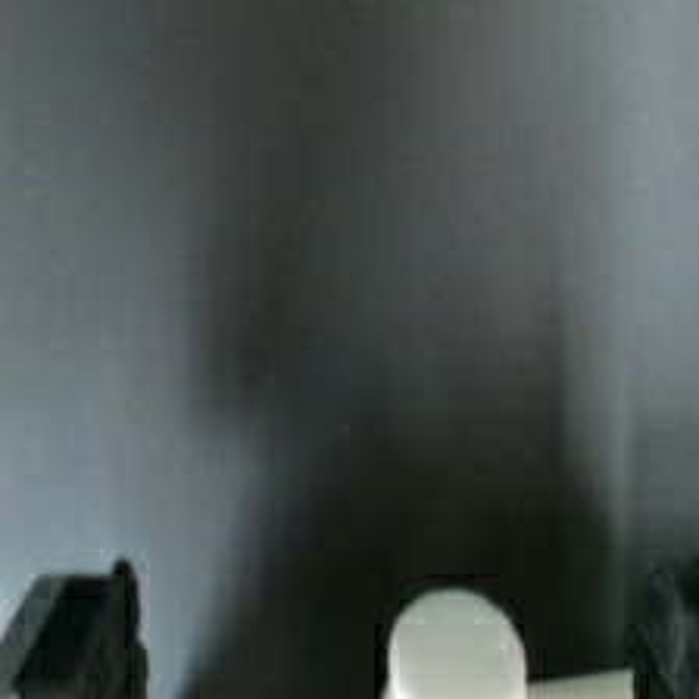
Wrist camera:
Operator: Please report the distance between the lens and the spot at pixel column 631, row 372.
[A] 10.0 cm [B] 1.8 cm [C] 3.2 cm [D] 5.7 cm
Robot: A
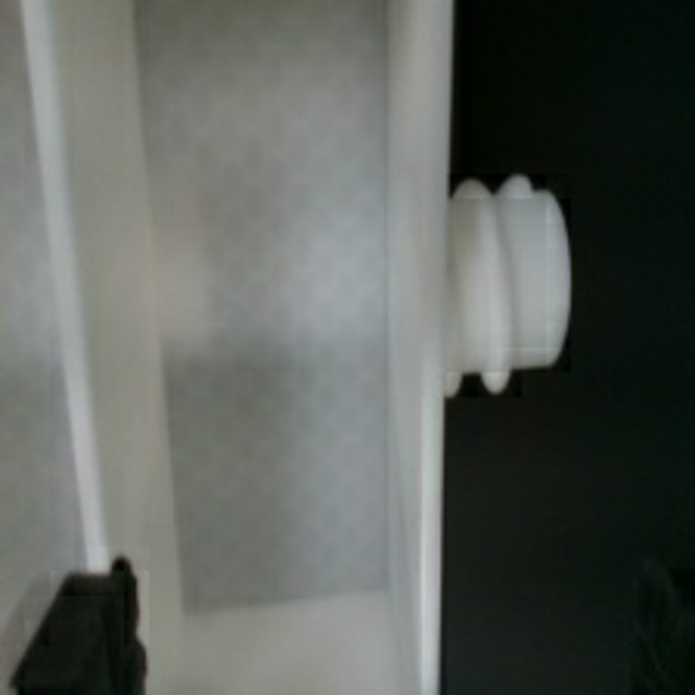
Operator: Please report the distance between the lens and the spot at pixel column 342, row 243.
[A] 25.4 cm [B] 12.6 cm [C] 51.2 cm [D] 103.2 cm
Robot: B
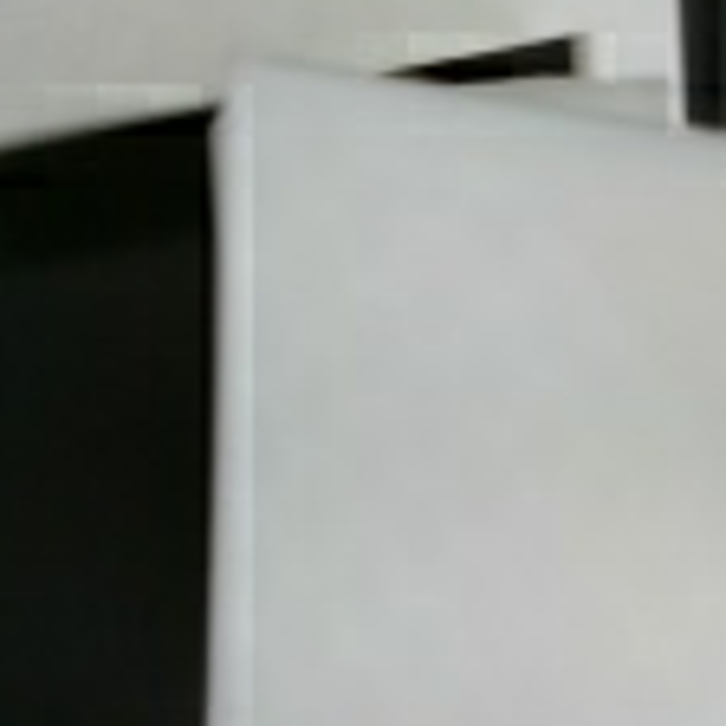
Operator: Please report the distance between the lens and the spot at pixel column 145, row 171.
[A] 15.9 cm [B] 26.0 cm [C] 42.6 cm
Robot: B
